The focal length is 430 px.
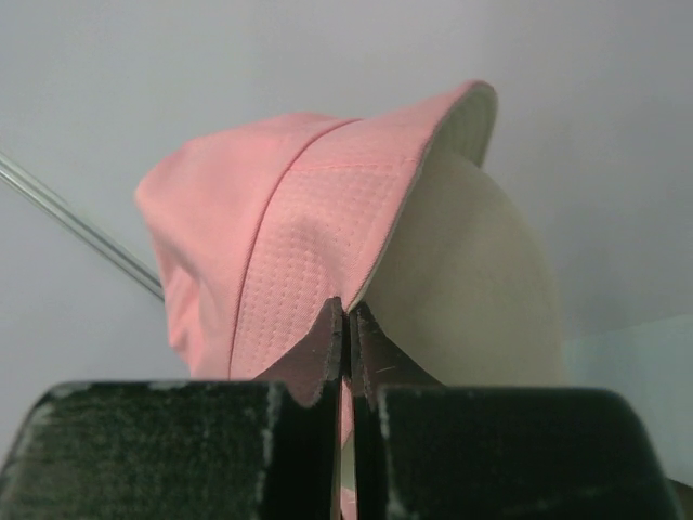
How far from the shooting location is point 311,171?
15.6cm

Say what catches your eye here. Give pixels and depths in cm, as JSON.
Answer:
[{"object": "bucket hat", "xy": [292, 228], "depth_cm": 14.8}]

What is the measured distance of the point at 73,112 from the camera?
0.604m

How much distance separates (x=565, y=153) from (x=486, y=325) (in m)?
0.310

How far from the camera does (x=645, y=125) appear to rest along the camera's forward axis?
1.214 ft

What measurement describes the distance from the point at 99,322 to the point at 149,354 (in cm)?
11.2

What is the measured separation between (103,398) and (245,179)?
0.484ft

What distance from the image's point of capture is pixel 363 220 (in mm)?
137

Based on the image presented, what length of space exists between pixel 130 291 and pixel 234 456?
927 mm

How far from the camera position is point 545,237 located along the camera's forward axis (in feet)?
1.587

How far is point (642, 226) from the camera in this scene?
433 millimetres

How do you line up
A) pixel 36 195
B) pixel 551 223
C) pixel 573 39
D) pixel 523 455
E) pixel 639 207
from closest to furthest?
pixel 523 455 → pixel 573 39 → pixel 639 207 → pixel 551 223 → pixel 36 195

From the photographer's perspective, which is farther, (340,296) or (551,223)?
(551,223)

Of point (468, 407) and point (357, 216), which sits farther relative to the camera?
point (357, 216)

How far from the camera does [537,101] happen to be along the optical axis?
38.9 centimetres

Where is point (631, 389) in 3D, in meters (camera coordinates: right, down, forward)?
(0.311, 0.140, 0.465)

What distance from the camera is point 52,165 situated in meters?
0.713

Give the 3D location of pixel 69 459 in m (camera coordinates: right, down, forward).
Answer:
(-0.021, 0.015, 0.031)
